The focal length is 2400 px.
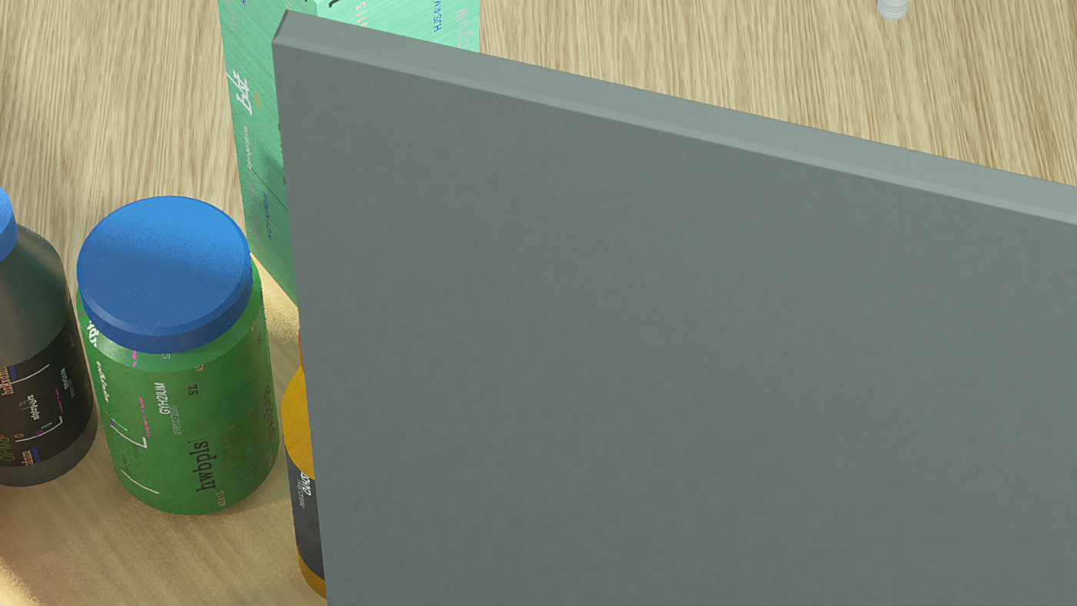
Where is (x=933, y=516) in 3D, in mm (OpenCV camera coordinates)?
(80, 43, 482)

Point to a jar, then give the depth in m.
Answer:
[178,354], 0.808 m

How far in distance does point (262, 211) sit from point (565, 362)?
18.38 inches

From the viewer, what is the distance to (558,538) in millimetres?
531

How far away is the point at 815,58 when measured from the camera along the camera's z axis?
216.7 centimetres

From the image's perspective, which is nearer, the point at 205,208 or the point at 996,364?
the point at 996,364

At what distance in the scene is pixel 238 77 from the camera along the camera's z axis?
867 mm

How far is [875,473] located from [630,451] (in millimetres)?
51

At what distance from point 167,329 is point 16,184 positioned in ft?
4.306

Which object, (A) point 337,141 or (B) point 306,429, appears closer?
(A) point 337,141

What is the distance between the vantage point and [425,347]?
1.582 ft

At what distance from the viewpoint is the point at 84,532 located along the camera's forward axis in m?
0.890

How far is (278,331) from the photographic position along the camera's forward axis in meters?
0.944

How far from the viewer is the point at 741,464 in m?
0.486

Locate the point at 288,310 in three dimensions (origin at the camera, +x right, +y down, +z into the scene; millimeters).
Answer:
(-99, 3, 950)

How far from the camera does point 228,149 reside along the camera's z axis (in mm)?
2090

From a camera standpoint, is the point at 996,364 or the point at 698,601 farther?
the point at 698,601
